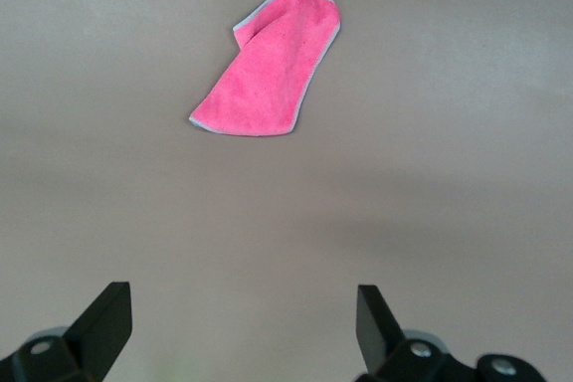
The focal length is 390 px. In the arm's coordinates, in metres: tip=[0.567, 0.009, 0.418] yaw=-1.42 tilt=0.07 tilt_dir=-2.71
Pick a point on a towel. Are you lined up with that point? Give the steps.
Towel: at (285, 37)
Where the gripper would land: (257, 141)
Gap right in the picture: about 0.041 m
Gap up in the picture: about 0.148 m
Picture right, in the arm's axes = (cos(yaw), sin(yaw)) = (cos(-1.42), sin(-1.42)) = (0.150, -0.989)
Picture up, in the arm's axes = (-sin(yaw), cos(yaw)) = (0.989, 0.150)
Move = gap right * picture right + gap up * picture up = 0.041 * (0.150, -0.989) + 0.148 * (0.989, 0.150) = (0.153, -0.018) m
Target = tip + move = (0.567, 0.009) + (0.153, -0.018) = (0.720, -0.009) m
Length of the move = sqrt(0.153^2 + (-0.018)^2) = 0.154 m
Lined up (within 0.02 m)? 0.154 >= 0.02, so no
